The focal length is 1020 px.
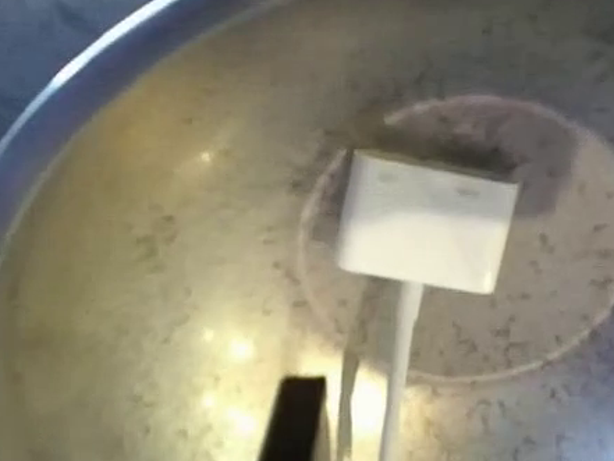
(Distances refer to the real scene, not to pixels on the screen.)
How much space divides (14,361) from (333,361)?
8.8 cm

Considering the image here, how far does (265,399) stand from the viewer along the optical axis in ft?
0.837

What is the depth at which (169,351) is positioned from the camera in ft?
0.793

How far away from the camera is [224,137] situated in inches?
8.82

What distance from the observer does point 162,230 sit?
0.758ft

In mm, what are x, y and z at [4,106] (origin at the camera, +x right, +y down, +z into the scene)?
(-64, -26, 230)

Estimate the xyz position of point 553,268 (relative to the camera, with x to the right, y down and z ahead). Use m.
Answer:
(0.060, 0.009, 0.242)

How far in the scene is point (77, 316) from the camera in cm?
21.7

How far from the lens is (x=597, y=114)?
21.9 centimetres

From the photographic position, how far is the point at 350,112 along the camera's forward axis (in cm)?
22.2

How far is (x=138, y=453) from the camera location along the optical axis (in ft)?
0.774

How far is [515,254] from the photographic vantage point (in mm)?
240

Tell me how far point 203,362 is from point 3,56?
3.20 inches

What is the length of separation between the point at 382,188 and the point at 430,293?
37mm

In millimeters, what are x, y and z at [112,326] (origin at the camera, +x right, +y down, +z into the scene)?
(-42, 21, 229)

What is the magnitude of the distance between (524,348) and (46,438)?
0.384 ft

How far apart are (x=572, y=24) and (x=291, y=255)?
0.083 meters

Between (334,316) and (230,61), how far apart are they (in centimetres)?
7.2
